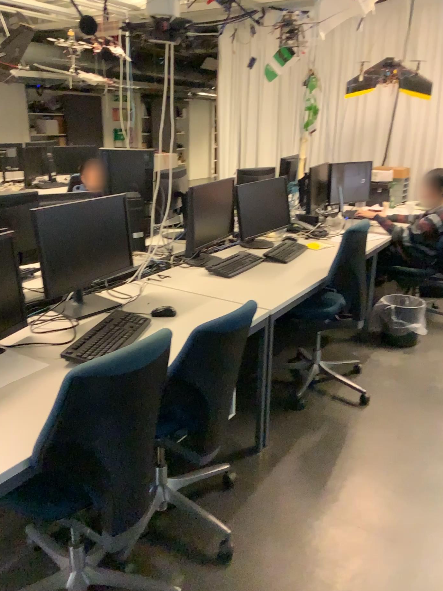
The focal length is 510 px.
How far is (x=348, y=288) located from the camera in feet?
9.30

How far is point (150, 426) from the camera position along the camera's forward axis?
1.42 m

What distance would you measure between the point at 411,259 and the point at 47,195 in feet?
9.14

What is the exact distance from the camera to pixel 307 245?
347cm

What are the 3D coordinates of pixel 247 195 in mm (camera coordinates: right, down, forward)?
(170, -659, 3347)

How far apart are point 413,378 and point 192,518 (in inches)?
73.0

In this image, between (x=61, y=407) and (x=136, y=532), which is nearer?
(x=61, y=407)

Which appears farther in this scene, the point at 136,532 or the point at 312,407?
the point at 312,407

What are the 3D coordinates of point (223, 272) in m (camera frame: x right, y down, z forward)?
(0.01, -0.13, 2.83)

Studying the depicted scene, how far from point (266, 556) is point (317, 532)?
24 centimetres

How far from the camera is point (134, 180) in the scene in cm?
321

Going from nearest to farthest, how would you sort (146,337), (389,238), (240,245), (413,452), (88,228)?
(146,337)
(88,228)
(413,452)
(240,245)
(389,238)

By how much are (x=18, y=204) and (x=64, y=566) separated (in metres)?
1.52

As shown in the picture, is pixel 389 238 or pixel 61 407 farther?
pixel 389 238

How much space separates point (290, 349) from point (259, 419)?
108 cm

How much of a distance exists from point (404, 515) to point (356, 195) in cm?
316

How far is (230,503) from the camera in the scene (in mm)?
2179

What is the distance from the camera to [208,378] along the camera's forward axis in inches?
66.1

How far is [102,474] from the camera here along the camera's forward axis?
1341mm

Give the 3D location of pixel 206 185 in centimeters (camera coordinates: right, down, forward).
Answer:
(-9, -64, 295)

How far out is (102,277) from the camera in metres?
2.36

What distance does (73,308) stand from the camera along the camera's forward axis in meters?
2.20

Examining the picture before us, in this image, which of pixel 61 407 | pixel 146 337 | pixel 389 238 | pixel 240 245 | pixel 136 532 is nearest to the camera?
pixel 61 407
